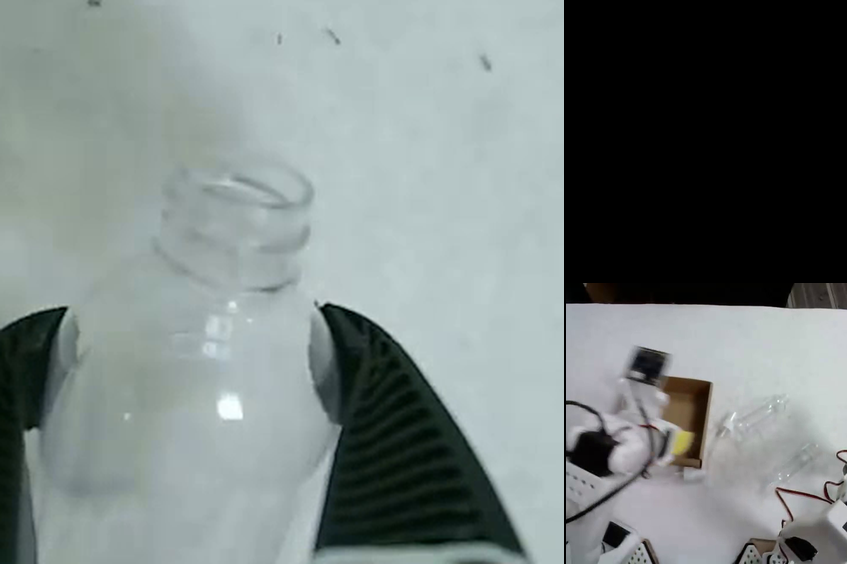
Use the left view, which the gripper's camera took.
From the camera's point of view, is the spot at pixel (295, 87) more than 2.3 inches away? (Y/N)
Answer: Y.
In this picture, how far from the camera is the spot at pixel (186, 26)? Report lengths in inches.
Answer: ~5.1 inches.
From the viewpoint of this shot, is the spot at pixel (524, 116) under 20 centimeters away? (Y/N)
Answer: Y.
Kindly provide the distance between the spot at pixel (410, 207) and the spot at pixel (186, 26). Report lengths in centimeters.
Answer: ~5.5 centimeters.
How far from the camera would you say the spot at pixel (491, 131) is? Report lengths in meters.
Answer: ~0.148 meters.
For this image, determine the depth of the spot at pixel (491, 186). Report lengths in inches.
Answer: ~6.0 inches.
